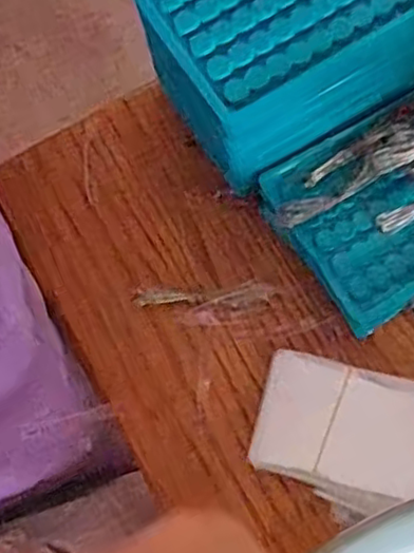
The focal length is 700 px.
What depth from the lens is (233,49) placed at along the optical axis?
33.0 cm

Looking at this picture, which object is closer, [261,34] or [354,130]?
[261,34]

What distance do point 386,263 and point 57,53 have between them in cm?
86.6

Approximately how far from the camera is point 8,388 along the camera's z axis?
302 millimetres

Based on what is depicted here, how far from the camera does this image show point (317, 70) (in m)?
0.32

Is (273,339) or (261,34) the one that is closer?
(261,34)

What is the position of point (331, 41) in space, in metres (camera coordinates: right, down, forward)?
(0.057, -0.108, 0.323)

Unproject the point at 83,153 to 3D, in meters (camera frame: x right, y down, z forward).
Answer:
(-0.072, -0.073, 0.418)

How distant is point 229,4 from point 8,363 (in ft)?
0.64

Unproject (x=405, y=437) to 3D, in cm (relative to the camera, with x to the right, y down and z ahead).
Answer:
(9.8, 8.0, 34.3)

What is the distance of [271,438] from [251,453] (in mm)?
13

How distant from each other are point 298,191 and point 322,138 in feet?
0.11

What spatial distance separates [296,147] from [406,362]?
0.420 feet

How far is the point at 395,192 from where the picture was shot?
36.8 cm

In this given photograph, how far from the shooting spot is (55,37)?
1092mm

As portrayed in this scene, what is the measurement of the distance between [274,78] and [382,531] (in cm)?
20.0

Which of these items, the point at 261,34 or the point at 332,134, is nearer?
the point at 261,34

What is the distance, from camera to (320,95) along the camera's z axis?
0.34 meters

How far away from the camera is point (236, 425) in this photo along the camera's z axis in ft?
1.19

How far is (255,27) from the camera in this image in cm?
33.2

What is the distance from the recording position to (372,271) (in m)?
0.36
